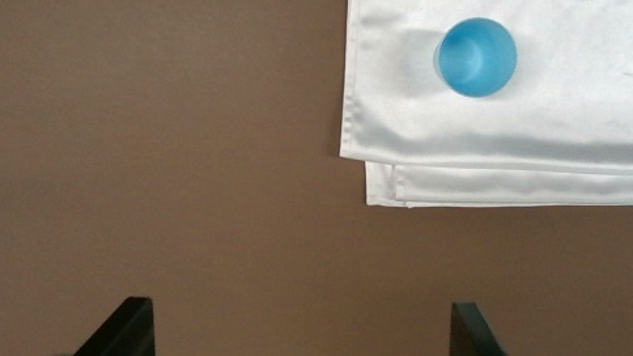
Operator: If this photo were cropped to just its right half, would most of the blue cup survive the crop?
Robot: Yes.
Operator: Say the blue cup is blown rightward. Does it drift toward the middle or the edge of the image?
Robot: The edge.
